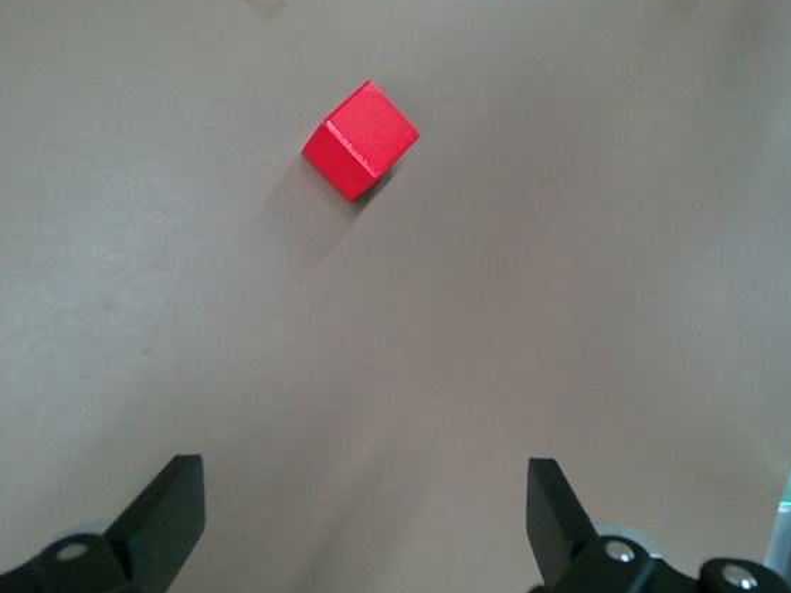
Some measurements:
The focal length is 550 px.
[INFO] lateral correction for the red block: left
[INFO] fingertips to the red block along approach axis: 189 mm
